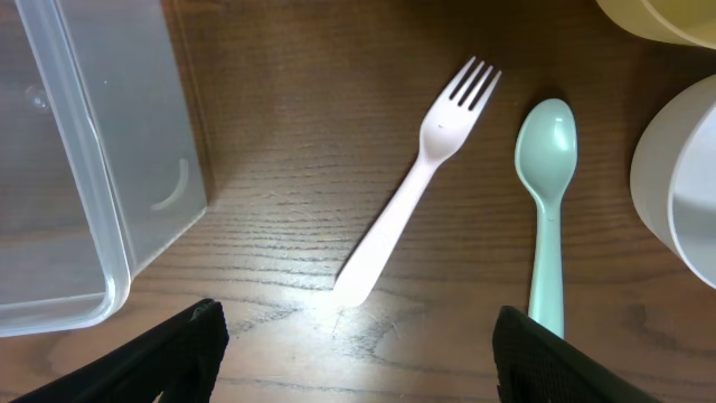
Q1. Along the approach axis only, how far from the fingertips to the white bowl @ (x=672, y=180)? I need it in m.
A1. The white bowl @ (x=672, y=180) is 0.079 metres ahead.

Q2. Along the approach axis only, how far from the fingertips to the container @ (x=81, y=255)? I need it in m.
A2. The container @ (x=81, y=255) is 0.126 metres ahead.

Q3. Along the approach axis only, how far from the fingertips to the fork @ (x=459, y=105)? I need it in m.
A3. The fork @ (x=459, y=105) is 0.129 metres ahead.

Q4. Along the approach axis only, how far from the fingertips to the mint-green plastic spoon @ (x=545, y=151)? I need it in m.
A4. The mint-green plastic spoon @ (x=545, y=151) is 0.118 metres ahead.

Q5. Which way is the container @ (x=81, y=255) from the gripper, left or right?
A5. Going by the photo, left.

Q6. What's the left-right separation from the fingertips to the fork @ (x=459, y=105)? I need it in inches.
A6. Close to 2.2 inches right.

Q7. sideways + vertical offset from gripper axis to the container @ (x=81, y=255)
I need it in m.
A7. To line the gripper up with the container @ (x=81, y=255) in its own frame, it should move 0.180 metres left and 0.060 metres down.

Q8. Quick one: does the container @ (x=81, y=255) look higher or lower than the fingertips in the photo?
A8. The container @ (x=81, y=255) is higher in the photo.

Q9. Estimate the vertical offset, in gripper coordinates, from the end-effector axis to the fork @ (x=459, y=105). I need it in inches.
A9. For the arm to point straight at the fork @ (x=459, y=105), its up/down shift in the gripper frame is 1.4 inches up.

